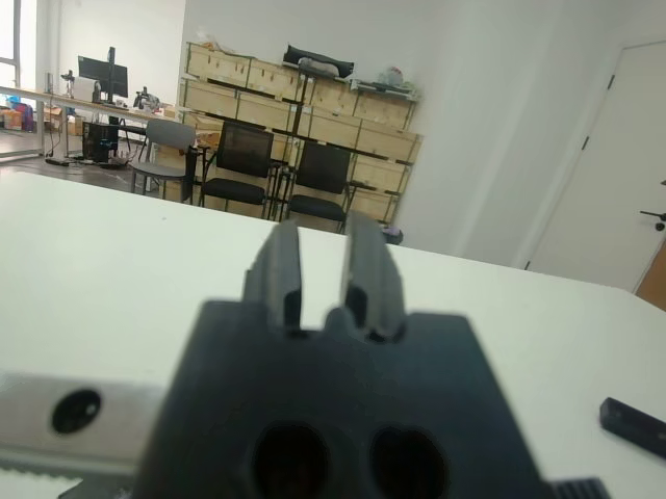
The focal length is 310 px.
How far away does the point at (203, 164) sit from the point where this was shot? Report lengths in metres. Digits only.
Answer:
2.45
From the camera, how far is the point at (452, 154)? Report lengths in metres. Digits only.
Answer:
2.39
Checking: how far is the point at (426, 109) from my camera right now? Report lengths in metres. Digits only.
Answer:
2.56
